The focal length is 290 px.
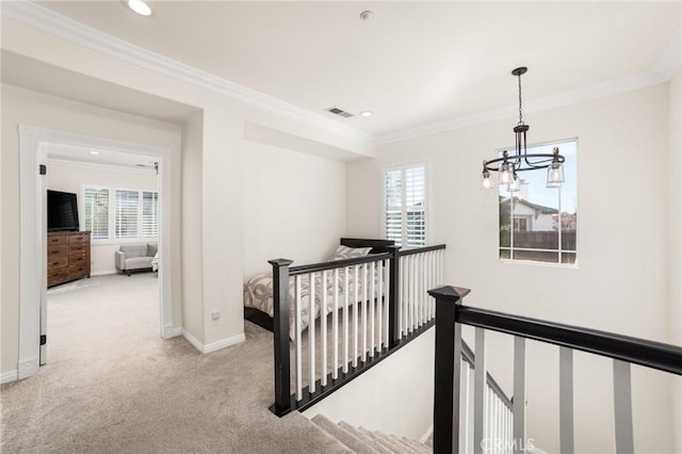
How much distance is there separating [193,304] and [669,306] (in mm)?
4814

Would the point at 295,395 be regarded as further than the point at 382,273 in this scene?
No

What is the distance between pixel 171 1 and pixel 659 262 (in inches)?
187

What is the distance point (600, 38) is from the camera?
90.5 inches

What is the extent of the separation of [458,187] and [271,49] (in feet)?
9.70

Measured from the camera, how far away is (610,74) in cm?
283

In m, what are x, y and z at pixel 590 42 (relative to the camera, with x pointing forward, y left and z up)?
(2.34, -2.05, 1.51)

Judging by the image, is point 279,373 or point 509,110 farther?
point 509,110

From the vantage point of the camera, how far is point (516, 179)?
8.79ft

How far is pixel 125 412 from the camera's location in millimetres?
1994

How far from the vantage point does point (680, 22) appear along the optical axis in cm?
212

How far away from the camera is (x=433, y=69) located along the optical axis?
275 centimetres

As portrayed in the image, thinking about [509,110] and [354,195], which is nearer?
[509,110]

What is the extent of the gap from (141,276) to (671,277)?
356 inches

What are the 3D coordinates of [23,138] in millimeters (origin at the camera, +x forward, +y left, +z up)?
(2418, 2683, 753)

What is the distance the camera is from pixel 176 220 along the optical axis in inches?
130

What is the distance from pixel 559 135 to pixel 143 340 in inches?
209

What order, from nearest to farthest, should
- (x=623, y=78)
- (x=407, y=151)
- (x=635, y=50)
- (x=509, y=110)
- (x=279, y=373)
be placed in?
(x=279, y=373)
(x=635, y=50)
(x=623, y=78)
(x=509, y=110)
(x=407, y=151)

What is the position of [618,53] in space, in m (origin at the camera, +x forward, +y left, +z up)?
(2.50, -2.43, 1.52)

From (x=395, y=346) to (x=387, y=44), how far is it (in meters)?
2.88

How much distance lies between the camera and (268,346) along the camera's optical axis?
119 inches

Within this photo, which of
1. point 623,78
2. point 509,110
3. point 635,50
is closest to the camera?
point 635,50

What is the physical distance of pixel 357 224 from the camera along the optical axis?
530 centimetres
